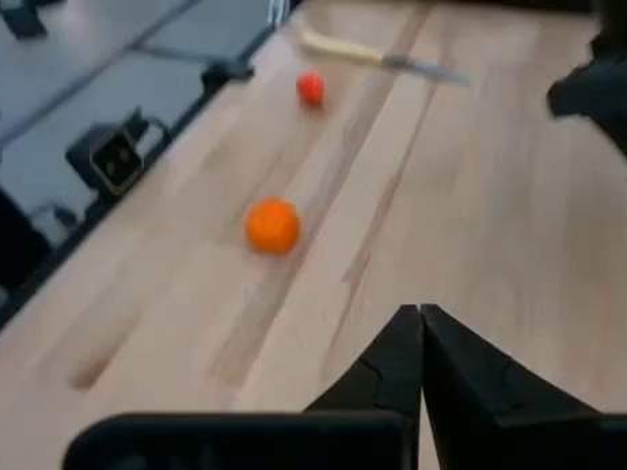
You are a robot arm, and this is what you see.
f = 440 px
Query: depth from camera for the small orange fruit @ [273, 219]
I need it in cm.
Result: 33 cm
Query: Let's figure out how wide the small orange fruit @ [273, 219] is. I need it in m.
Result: 0.04 m
